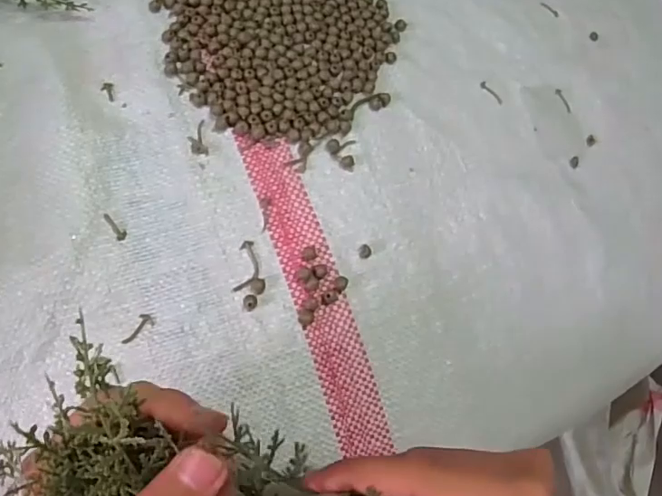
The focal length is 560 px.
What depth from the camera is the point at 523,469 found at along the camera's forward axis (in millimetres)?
197

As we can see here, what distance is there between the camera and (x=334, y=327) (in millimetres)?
290

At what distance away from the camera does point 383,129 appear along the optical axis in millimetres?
327

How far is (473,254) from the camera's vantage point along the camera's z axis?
32.7 cm

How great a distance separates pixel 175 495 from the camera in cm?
15.8

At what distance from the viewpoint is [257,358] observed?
10.78 inches

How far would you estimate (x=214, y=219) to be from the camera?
0.936 feet

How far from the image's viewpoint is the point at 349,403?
0.283 meters

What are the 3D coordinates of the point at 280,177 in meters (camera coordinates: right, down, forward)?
(-0.027, -0.038, 0.302)

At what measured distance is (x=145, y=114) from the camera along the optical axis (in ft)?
0.933
